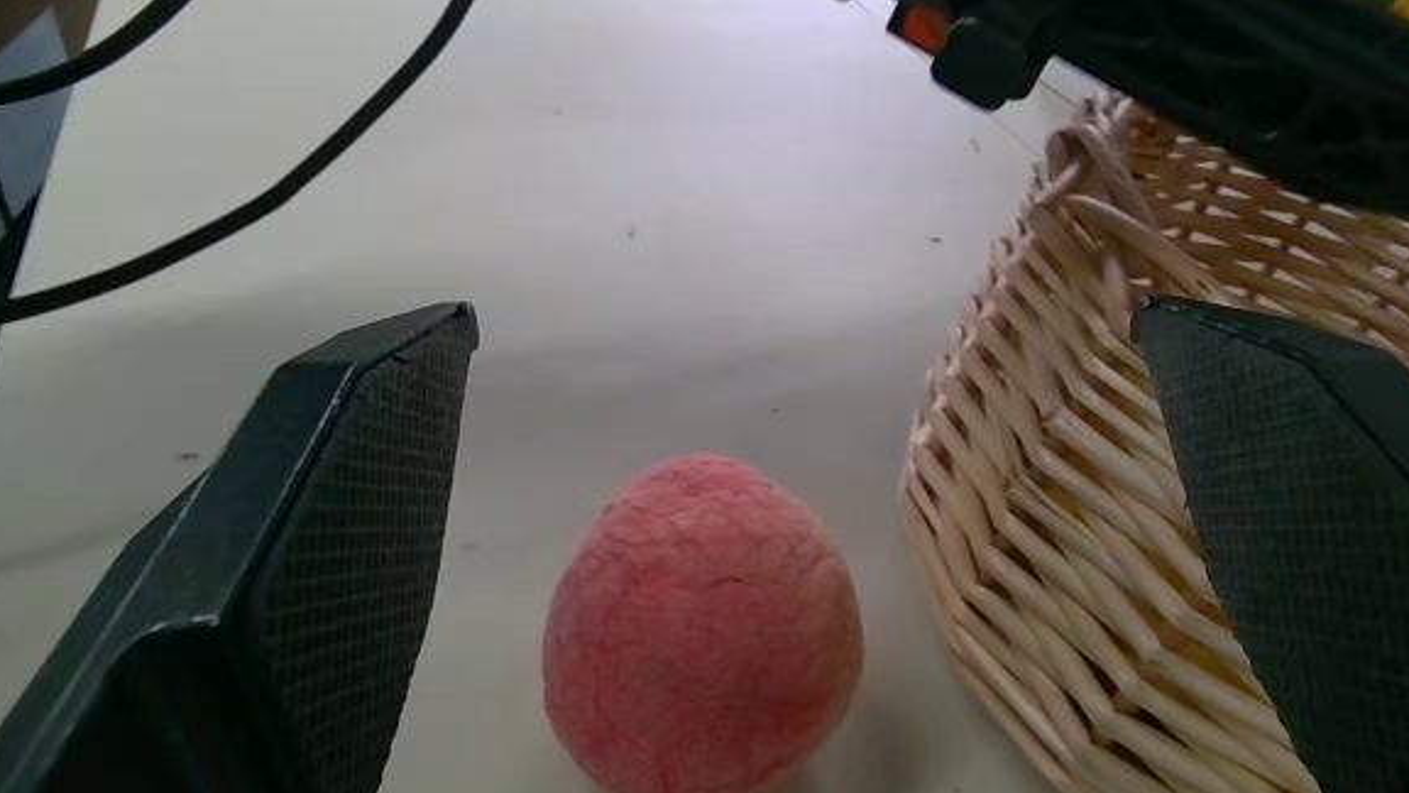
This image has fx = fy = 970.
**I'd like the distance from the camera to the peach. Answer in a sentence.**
The estimated depth of the peach from the camera is 16.1 centimeters.

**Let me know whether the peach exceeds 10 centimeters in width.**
no

